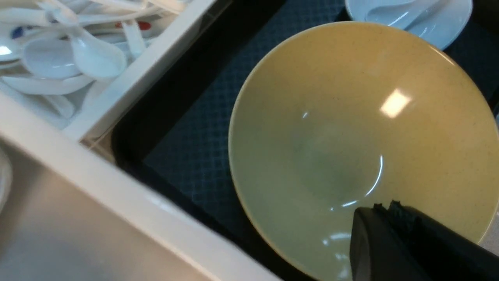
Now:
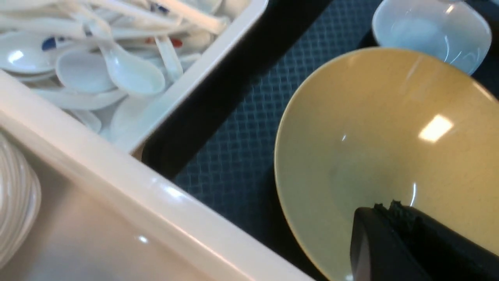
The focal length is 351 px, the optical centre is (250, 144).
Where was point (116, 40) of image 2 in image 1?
[83, 26]
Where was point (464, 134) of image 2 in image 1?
[433, 107]
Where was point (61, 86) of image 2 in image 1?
[29, 72]
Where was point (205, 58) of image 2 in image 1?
[163, 38]
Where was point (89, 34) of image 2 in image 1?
[55, 22]
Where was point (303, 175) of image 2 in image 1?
[266, 152]
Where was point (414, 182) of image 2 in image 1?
[381, 156]
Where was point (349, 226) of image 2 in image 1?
[316, 202]
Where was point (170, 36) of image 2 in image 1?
[137, 19]
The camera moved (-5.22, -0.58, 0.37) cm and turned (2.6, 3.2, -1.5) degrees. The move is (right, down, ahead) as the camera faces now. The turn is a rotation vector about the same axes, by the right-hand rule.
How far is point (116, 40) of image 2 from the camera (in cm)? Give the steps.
Match in image 1: (83, 26)
Lens distortion: small
Without the rotation = (83, 26) rotated by (-2.6, -3.2, 1.5) degrees = (64, 36)
Shift in x = 64 - 116 = -52 px
Pixels from centre = 64 - 250 = -186 px
Depth = (focal length × move right - pixels from centre × move ahead) / shift = (351 × (-5.22) - (-186) × 0.37) / (-52) = (-1832.22 - (-68.82)) / (-52) = -1763.4 / (-52) = 33.9 cm
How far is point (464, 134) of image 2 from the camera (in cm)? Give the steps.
Match in image 1: (433, 107)
Lens distortion: small
Without the rotation = (433, 107) rotated by (-2.6, -3.2, 1.5) degrees = (409, 128)
Shift in x = 409 - 464 = -55 px
Pixels from centre = 409 - 250 = 159 px
Depth = (focal length × move right - pixels from centre × move ahead) / shift = (351 × (-5.22) - 159 × 0.37) / (-55) = (-1832.22 - 58.83) / (-55) = -1891.05 / (-55) = 34.4 cm
